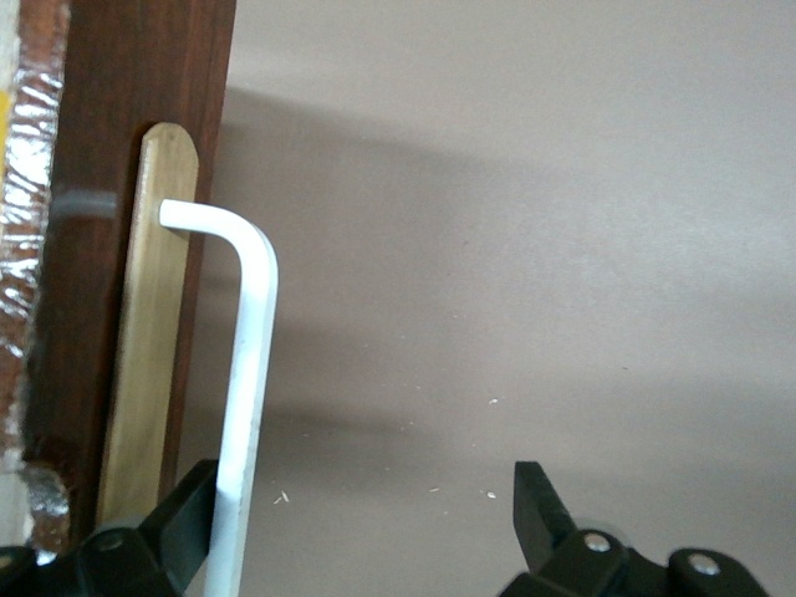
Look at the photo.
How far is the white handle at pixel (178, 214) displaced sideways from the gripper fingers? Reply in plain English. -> The left/right displacement of the white handle at pixel (178, 214) relative to the tool tip is 5.2 cm to the left.
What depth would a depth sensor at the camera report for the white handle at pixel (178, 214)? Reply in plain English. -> From the viewpoint of this photo, the white handle at pixel (178, 214) is 13.3 cm away.
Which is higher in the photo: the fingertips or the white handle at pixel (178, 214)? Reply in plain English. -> In the photo, the white handle at pixel (178, 214) appears higher than the fingertips.
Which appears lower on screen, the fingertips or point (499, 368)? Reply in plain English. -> The fingertips are lower in the picture.
